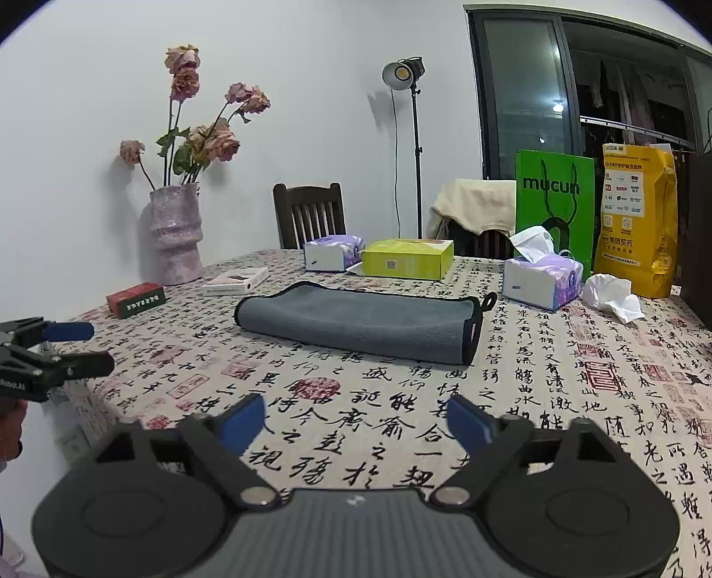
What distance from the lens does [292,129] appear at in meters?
1.176

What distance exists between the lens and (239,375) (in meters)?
0.322

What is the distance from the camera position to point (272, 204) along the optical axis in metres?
1.160

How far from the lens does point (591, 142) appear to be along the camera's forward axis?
1906 millimetres

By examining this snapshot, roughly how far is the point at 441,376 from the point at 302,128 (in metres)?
1.306

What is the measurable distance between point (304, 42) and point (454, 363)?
5.114ft

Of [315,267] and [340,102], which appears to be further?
[340,102]

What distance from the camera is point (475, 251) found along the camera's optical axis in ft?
4.992

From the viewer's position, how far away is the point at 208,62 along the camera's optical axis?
0.745 meters

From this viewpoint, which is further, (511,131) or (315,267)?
(511,131)

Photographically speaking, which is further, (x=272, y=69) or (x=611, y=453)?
(x=272, y=69)

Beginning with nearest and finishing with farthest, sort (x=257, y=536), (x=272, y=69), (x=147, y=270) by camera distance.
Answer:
(x=257, y=536) → (x=147, y=270) → (x=272, y=69)

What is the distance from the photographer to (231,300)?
573mm

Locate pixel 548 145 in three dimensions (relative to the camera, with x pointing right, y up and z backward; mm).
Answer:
(1271, 1165, -1709)

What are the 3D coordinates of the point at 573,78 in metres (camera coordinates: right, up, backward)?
(1.417, 1.584, -1.368)

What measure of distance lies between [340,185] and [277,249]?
64.5cm

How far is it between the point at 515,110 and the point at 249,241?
193.4cm

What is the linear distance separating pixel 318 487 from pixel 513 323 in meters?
0.341

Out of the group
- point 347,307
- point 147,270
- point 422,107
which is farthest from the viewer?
point 422,107

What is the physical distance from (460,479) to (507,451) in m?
0.018

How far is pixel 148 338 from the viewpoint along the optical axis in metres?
0.421

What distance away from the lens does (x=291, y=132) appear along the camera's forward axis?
46.42 inches

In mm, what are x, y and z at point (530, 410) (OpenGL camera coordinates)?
(142, -75, -240)
